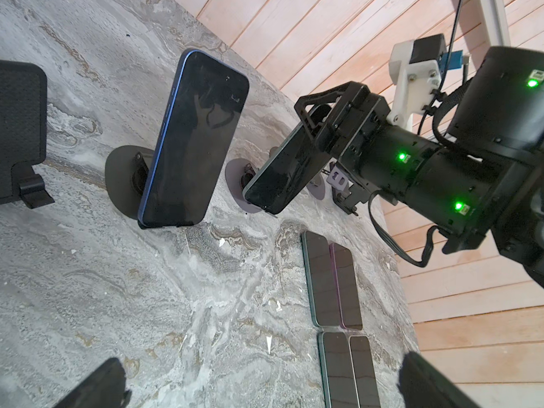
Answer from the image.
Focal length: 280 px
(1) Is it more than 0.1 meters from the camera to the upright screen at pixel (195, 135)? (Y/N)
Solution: Y.
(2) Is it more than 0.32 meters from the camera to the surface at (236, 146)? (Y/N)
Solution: Y.
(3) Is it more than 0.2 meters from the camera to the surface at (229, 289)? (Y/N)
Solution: Y.
